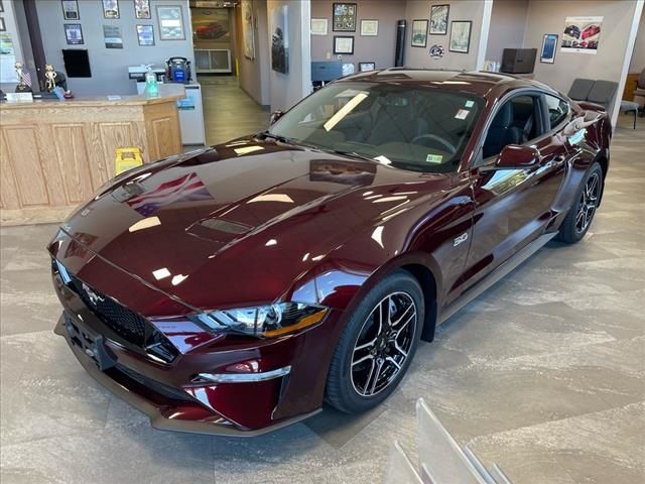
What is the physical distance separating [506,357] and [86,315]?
197 centimetres

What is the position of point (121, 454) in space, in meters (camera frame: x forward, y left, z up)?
(1.88, 0.78, -0.82)

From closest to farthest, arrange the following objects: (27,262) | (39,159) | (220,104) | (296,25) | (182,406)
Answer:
(182,406)
(27,262)
(39,159)
(296,25)
(220,104)

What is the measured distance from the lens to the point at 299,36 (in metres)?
6.71

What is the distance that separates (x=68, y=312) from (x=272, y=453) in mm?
971

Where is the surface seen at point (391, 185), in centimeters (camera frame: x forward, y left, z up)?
(212, -30, 25)

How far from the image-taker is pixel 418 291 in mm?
2078

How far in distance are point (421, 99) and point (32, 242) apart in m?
3.18

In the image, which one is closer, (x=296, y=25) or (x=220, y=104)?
(x=296, y=25)

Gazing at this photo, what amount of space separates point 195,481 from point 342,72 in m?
6.82

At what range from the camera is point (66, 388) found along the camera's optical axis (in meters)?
2.23

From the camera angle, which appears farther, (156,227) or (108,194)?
(108,194)

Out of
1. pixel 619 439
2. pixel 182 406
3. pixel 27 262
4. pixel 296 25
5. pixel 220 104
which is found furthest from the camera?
pixel 220 104

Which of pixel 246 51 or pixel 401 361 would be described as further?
pixel 246 51

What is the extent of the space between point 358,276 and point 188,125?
241 inches

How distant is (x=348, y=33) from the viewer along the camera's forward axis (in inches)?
375

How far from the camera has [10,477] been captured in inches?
69.9

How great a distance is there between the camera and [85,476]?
5.84 ft

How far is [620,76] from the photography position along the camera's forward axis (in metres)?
8.33

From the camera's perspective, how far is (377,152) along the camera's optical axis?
2482mm

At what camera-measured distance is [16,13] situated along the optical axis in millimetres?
7219

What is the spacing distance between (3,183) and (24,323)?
6.63 feet

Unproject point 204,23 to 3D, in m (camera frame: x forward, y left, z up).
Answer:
(22.12, 5.40, 9.95)
